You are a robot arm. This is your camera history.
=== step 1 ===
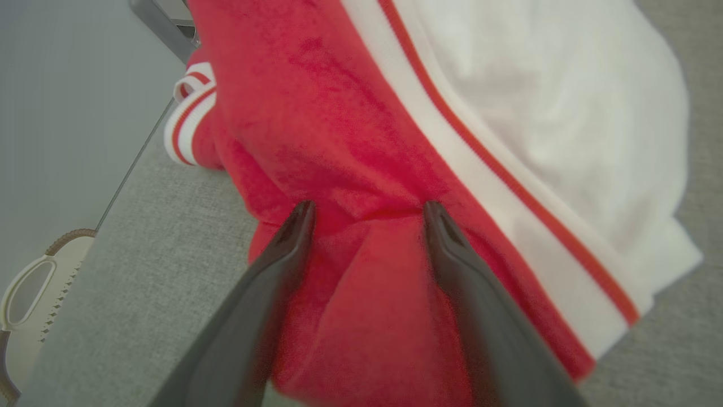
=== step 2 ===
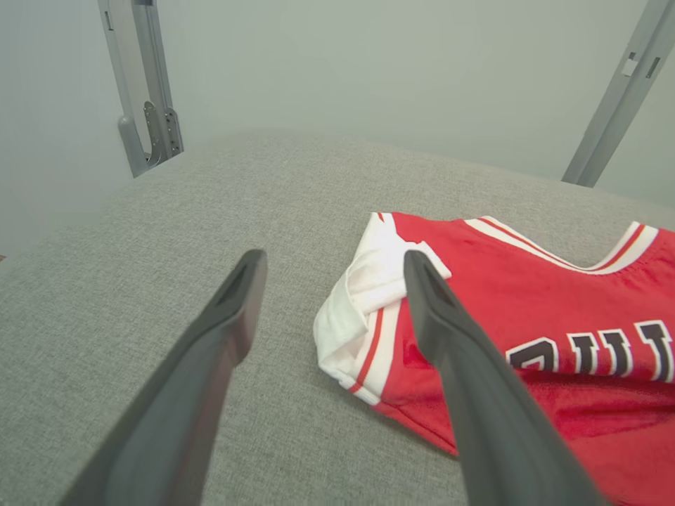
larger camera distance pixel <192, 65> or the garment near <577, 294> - Pixel <192, 65>.
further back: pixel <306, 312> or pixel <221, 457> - Pixel <306, 312>.
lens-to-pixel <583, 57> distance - 599mm.
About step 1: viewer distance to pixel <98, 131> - 450mm.
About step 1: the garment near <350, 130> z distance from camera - 100mm.
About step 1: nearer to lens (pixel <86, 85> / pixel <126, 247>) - Pixel <126, 247>.
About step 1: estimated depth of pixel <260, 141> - 100mm.
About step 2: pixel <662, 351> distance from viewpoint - 172mm.
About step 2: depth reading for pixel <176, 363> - 67mm.
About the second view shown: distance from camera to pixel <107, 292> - 227mm.
